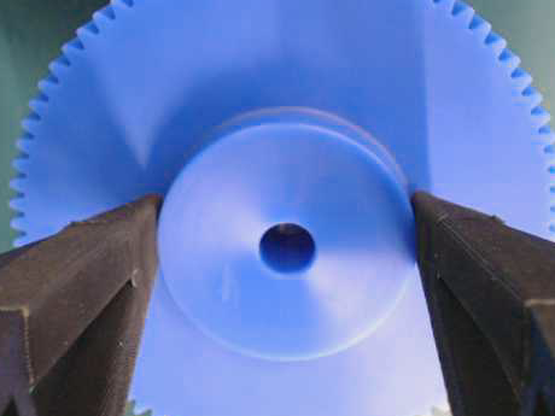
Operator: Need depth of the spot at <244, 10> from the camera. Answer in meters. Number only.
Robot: 0.160
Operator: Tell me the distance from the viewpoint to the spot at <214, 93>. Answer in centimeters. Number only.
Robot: 16.6
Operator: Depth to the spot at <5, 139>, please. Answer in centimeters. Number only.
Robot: 27.4
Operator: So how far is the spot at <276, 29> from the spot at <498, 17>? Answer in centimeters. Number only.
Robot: 11.5
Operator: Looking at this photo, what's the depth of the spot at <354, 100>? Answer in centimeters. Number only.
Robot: 16.6
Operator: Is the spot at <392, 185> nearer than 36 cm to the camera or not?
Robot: yep
